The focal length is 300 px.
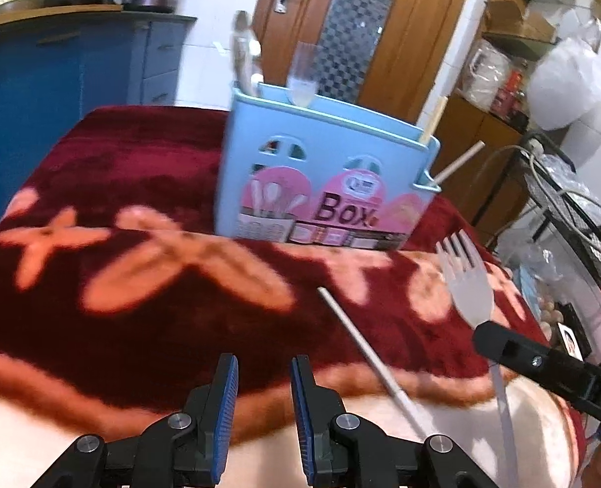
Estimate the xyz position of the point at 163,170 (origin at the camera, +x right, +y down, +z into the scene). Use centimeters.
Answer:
(-13.5, -7.8, 28.1)

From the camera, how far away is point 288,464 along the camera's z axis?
0.119 metres

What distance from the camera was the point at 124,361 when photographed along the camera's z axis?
5.12 inches

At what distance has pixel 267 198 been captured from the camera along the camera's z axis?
0.219m

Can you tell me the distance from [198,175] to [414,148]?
20.3cm

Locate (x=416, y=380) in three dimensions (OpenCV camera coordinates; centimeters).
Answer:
(8.0, 8.8, 17.8)

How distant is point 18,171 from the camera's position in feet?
1.407

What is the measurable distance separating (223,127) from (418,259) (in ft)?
1.035

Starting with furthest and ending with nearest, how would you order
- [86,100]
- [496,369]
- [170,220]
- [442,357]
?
[86,100]
[170,220]
[442,357]
[496,369]

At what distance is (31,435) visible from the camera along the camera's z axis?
0.079 m

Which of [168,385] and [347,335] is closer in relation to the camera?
[168,385]

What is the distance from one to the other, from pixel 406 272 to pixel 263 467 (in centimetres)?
20.5

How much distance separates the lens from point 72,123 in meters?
0.585

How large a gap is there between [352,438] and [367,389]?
0.349ft

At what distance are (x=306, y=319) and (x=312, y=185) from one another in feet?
0.310

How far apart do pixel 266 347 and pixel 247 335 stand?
13mm

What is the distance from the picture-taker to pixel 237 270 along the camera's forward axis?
0.205m

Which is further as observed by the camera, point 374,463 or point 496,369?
point 496,369

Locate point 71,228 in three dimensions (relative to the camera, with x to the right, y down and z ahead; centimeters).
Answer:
(-17.3, -1.8, 18.5)

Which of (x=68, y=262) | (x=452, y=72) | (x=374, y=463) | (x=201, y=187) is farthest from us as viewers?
(x=452, y=72)

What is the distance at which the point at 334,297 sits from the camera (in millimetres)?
214

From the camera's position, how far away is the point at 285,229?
243 mm
